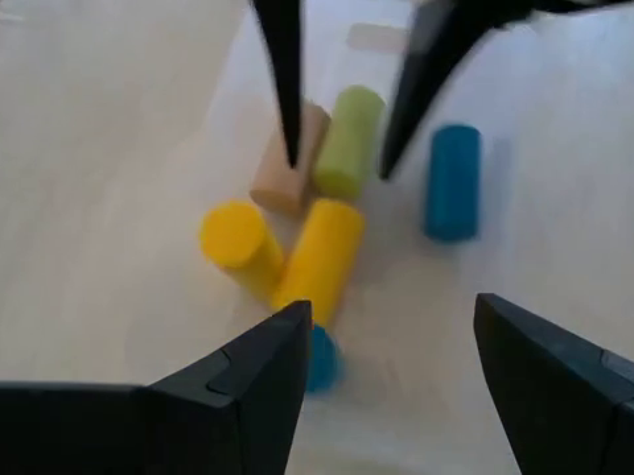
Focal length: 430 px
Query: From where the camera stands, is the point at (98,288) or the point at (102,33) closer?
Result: the point at (98,288)
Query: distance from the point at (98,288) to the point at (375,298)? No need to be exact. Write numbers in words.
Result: six inches
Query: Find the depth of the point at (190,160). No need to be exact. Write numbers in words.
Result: eleven inches
